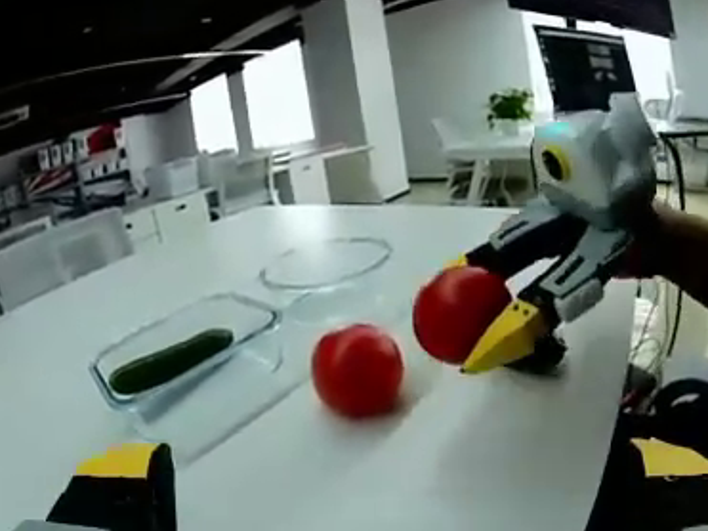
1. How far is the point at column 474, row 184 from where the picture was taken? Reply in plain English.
The depth of the point at column 474, row 184 is 2.3 m.
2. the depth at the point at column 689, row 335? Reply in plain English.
The photo places the point at column 689, row 335 at a depth of 1.3 m.
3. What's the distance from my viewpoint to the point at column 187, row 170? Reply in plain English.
The camera depth at the point at column 187, row 170 is 2.5 m.
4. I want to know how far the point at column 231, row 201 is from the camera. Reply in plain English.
The photo places the point at column 231, row 201 at a depth of 2.8 m.
